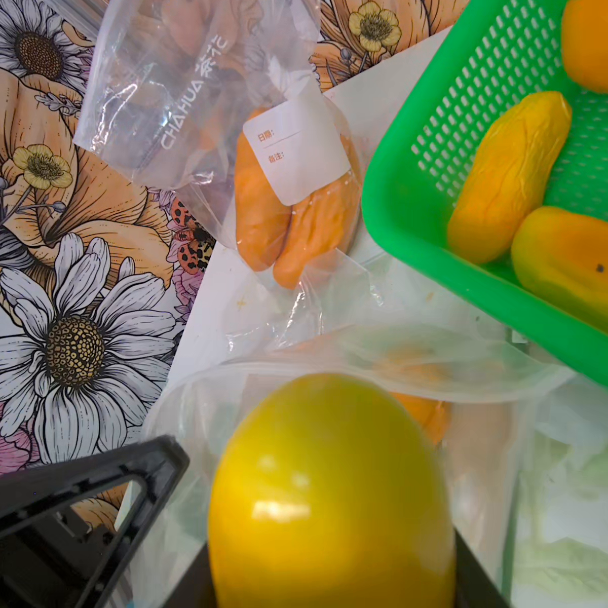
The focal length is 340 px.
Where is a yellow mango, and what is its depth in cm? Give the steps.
Location: (503, 188)
Opposite edges: (473, 161), (545, 189)
Span in the image = sqrt((545 - 473)^2 + (189 - 161)^2) = 77 px
Physical span: about 5.2 cm
Distance = focal length * physical span / span in the image = 340 * 5.2 / 77 = 23.0 cm
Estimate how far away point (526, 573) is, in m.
0.198
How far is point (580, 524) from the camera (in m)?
0.190
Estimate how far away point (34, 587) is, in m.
0.120
